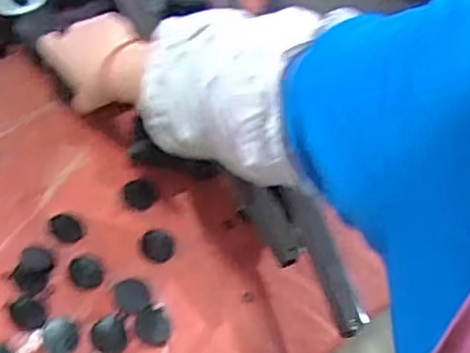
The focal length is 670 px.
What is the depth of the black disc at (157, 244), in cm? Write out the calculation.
Opposite edges: (139, 246), (175, 246)
Actual size ≈ 3.5 cm
Size in the image = 175 − 139 = 36 px
Distance from the camera = focal length × actual size ÷ size in the image = 670 × 3.5 ÷ 36 = 65.1 cm
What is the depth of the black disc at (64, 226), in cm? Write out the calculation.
Opposite edges: (48, 228), (84, 228)
Actual size ≈ 3.5 cm
Size in the image = 84 − 48 = 36 px
Distance from the camera = focal length × actual size ÷ size in the image = 670 × 3.5 ÷ 36 = 65.1 cm
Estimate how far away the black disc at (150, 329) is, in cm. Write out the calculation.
Opposite edges: (152, 306), (152, 347)
Actual size ≈ 3.7 cm
Size in the image = 347 − 306 = 41 px
Distance from the camera = focal length × actual size ÷ size in the image = 670 × 3.7 ÷ 41 = 60.5 cm
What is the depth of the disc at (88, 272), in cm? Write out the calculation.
Opposite edges: (68, 272), (104, 272)
Actual size ≈ 3.4 cm
Size in the image = 104 − 68 = 36 px
Distance from the camera = focal length × actual size ÷ size in the image = 670 × 3.4 ÷ 36 = 63.3 cm
